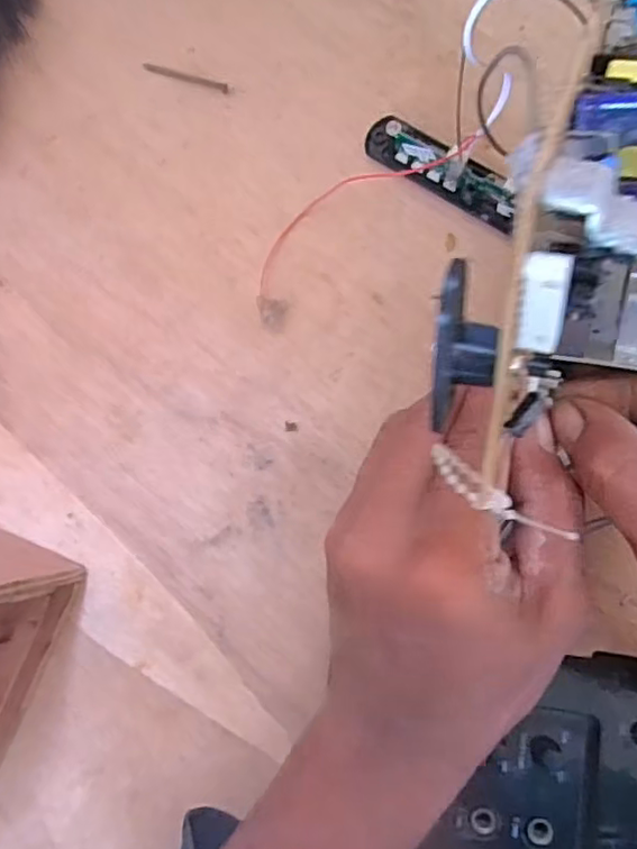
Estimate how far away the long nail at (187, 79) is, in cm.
37.4
